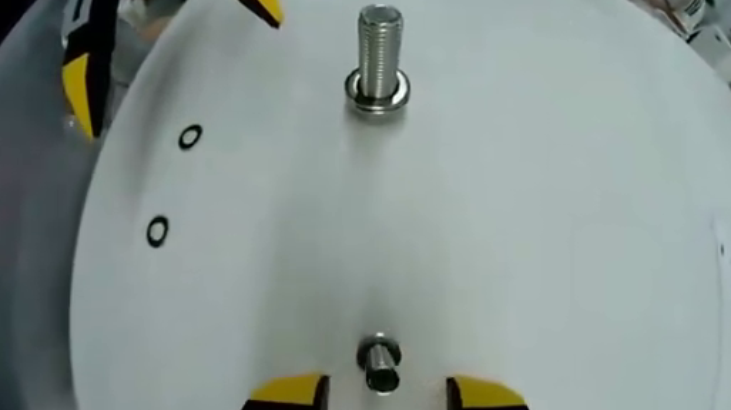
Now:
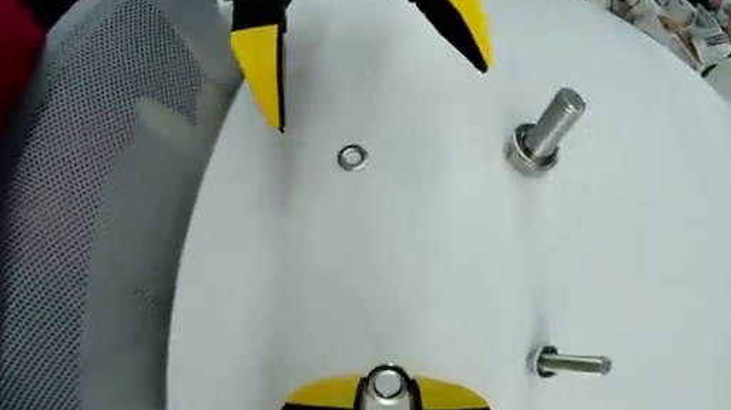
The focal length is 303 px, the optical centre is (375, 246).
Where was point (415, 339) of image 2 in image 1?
[228, 314]
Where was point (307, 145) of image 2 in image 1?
[162, 134]
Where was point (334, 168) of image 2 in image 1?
[176, 150]
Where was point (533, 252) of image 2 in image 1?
[370, 213]
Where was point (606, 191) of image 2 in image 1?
[499, 133]
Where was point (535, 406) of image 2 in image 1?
[378, 404]
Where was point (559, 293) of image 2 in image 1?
[408, 263]
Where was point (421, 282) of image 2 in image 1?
[234, 254]
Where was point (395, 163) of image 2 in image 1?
[227, 135]
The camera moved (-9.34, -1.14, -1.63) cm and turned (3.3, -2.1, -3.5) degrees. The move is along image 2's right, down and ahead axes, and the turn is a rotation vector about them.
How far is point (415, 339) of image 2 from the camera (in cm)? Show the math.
In image 1: (228, 314)
Lens distortion: too large to triangulate
Depth ≈ 15.6 cm
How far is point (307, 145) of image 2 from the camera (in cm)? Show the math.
In image 1: (162, 134)
Lens distortion: too large to triangulate
Depth ≈ 18.9 cm
